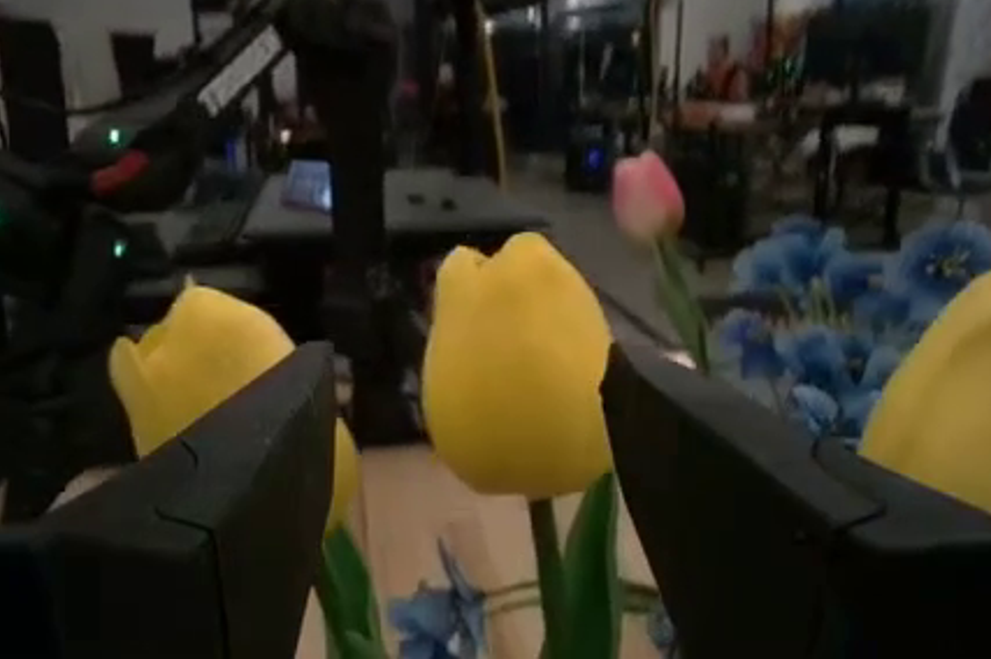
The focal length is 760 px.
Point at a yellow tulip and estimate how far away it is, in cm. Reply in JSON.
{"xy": [521, 332], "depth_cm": 12.6}
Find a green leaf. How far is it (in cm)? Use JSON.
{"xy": [592, 576], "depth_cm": 14.9}
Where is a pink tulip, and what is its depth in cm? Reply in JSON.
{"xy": [644, 186], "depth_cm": 39.4}
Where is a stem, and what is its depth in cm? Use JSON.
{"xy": [541, 509], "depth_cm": 14.0}
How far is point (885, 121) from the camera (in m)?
4.129
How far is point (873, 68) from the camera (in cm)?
401.8
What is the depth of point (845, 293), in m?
0.304
